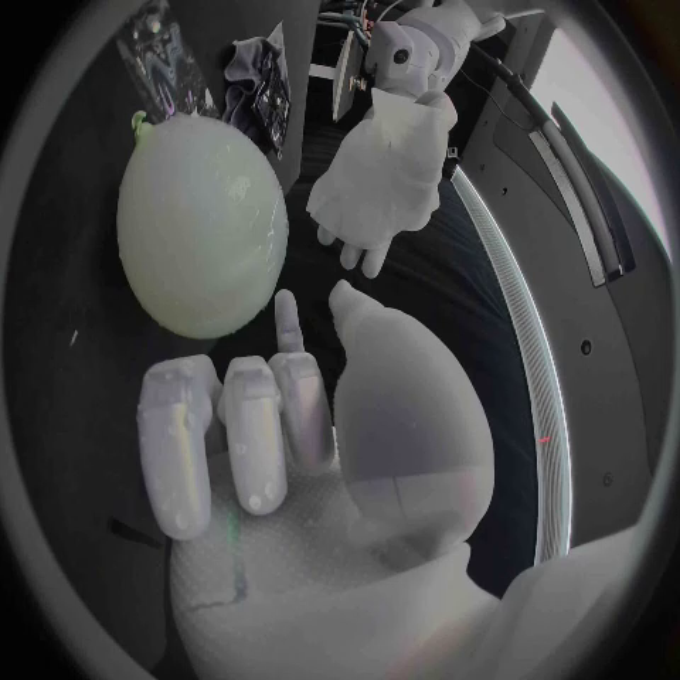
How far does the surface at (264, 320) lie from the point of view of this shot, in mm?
Its depth is about 671 mm.

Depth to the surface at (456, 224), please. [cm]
145.0 cm from the camera.

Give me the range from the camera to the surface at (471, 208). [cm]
166.1 cm from the camera.

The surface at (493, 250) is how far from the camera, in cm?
Roughly 135.8 cm from the viewpoint.

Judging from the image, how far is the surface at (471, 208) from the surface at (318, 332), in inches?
About 87.8 in apart.

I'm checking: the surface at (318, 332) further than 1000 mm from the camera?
No.

